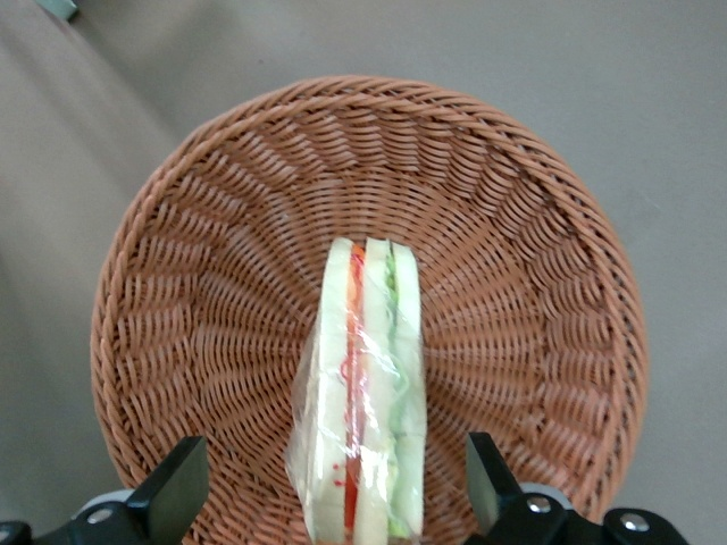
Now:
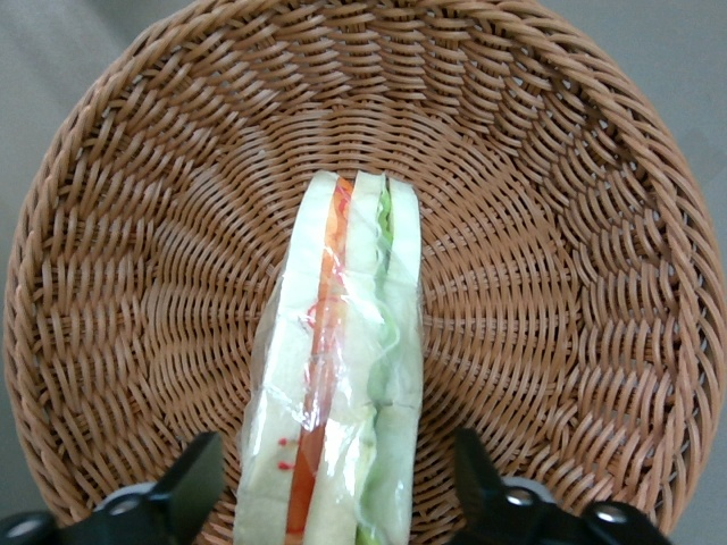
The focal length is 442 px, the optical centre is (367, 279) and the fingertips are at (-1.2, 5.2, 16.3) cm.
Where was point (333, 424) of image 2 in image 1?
[366, 450]
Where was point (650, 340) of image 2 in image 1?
[594, 366]
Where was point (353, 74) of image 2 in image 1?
[359, 153]
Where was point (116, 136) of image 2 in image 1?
[170, 215]
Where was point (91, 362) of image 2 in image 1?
[157, 394]
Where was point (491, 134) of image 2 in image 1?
[472, 199]
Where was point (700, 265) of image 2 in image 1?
[627, 314]
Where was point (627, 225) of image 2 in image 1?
[577, 279]
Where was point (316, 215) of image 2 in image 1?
[338, 281]
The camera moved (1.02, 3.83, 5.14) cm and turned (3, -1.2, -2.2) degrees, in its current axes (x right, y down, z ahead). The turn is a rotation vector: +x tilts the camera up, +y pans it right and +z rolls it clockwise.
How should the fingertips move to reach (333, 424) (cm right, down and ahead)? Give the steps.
Same point in image 1: (366, 450)
Lens distortion: small
With the camera's turn undone = (366, 450) rotated by (-3, 1.2, 2.2) degrees = (368, 477)
Disparity in y = 477 − 424 = 53 px
Pixels from centre = 477 − 279 = 198 px
Depth = (focal length × move down − pixels from centre × move ahead) / disparity = (442 × 3.83 − 198 × 5.14) / 53 = (1692.86 − 1017.72) / 53 = 675.14 / 53 = 12.7 cm
Right of the camera = (x − centre x) × depth / focal length = (333 − 367) × 12.7 / 442 = -1.0 cm
Down from the camera = (y − centre y) × depth / focal length = (424 − 279) × 12.7 / 442 = 4.2 cm
From the fingertips = (right, down, depth) − fingertips = (-1.0, 4.2, 12.7) − (-1.2, 5.2, 16.3) = (0.2, -1.0, -3.6) cm
If I closed now, would that point be between the fingertips? maybe
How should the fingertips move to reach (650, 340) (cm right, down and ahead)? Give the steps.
Same point in image 1: (594, 366)
Lens distortion: small
With the camera's turn undone = (594, 366) rotated by (-3, 1.2, 2.2) degrees = (605, 401)
Disparity in y = 401 − 340 = 61 px
Pixels from centre = 401 − 279 = 122 px
Depth = (focal length × move down − pixels from centre × move ahead) / disparity = (442 × 3.83 − 122 × 5.14) / 61 = (1692.86 − 627.08) / 61 = 1065.78 / 61 = 17.5 cm
Right of the camera ≈ 11.4 cm
Down from the camera ≈ 2.4 cm
From the fingertips = (right, down, depth) − fingertips = (11.4, 2.4, 17.5) − (-1.2, 5.2, 16.3) = (12.6, -2.8, 1.2) cm
If I closed now, would that point be between the fingertips? no
